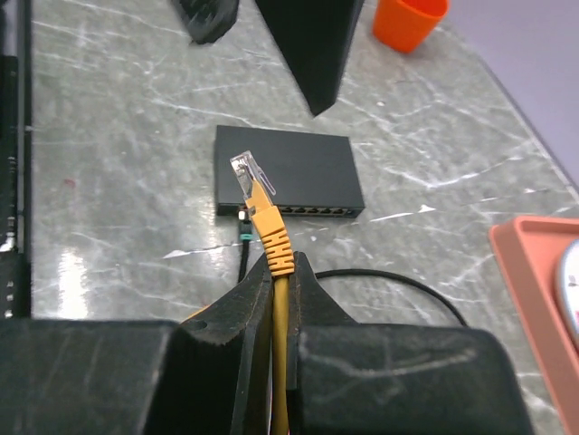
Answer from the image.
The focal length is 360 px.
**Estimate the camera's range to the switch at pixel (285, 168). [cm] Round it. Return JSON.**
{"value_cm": 38}

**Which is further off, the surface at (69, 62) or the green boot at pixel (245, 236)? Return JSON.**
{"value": "surface at (69, 62)"}

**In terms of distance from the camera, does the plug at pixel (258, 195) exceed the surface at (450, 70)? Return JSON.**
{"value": false}

